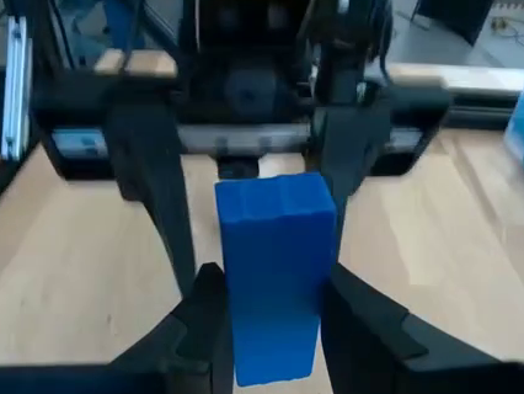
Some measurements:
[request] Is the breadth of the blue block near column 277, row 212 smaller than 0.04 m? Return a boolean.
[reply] true
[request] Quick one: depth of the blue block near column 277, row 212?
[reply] 79 mm
